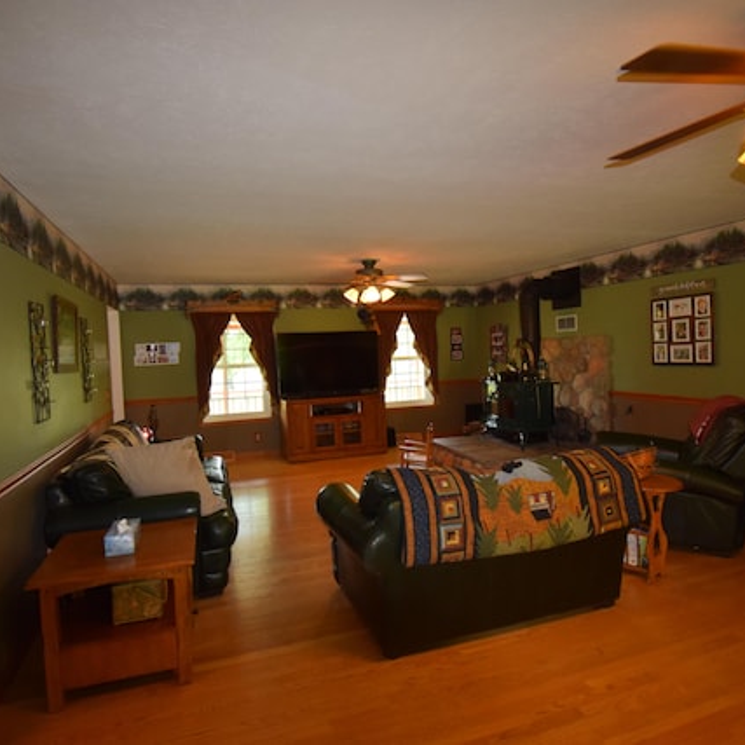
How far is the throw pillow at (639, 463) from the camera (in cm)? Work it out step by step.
Edge pixels: (620, 455), (656, 455)
Physical span ≈ 22.9 cm
Span in pixels = 656 − 620 = 36 px
Focal length ≈ 500 px
Depth = focal length × physical span ÷ span in pixels = 500 × 22.9 ÷ 36 = 318.1 cm
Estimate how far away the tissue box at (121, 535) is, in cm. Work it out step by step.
Edge pixels: (121, 518), (121, 556)
Physical span ≈ 18.0 cm
Span in pixels = 556 − 518 = 38 px
Depth = focal length × physical span ÷ span in pixels = 500 × 18.0 ÷ 38 = 236.8 cm
